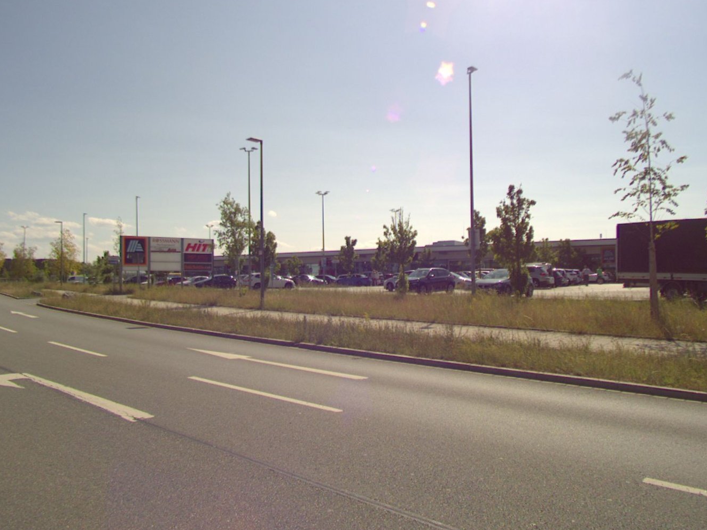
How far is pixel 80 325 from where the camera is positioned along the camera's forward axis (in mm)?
17097

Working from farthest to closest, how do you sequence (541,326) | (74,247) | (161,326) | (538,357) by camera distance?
(74,247) > (161,326) > (541,326) > (538,357)

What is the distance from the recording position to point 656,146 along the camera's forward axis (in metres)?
14.6

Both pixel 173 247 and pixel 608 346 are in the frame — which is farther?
pixel 173 247

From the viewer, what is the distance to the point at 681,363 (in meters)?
8.76

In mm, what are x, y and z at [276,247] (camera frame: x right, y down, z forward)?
(-5415, -1191, 37077)

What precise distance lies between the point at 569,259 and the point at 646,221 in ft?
226

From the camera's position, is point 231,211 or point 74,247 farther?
point 74,247

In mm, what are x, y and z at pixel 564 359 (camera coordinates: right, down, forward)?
(3684, 1604, 9487)

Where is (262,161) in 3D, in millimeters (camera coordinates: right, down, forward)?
(-3953, -4319, 22760)

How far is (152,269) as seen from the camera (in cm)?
4360

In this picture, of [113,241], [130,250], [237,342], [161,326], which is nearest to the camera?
[237,342]

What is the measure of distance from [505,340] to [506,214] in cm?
1299

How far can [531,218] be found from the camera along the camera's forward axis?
75.7ft

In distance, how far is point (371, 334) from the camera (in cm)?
1214

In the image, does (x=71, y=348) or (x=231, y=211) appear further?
(x=231, y=211)

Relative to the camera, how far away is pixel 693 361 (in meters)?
9.24

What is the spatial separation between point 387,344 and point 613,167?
8923 millimetres

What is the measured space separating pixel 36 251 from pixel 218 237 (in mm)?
63986

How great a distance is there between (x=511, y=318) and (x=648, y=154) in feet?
18.5

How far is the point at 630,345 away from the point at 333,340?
20.7ft

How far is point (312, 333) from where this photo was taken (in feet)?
40.5

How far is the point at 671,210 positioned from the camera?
13847 mm
